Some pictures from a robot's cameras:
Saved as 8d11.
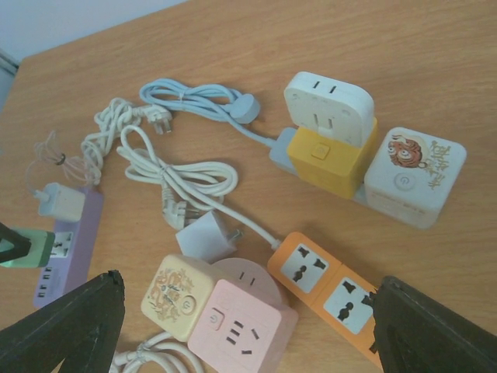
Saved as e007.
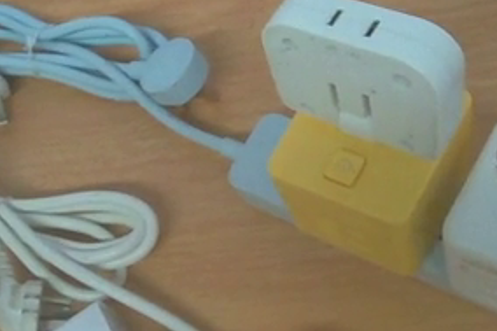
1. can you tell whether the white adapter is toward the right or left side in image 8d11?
right
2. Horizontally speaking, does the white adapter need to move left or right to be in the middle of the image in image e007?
left
